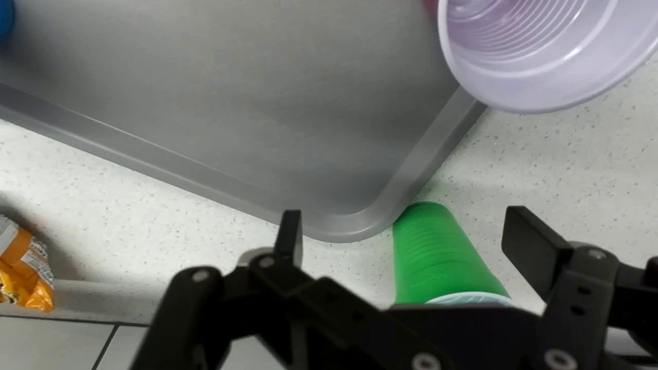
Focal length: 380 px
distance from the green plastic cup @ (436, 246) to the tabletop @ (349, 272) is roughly 5.2 inches
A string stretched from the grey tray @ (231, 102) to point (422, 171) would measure 6.3 inches.
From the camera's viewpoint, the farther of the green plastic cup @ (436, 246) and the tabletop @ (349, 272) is the tabletop.
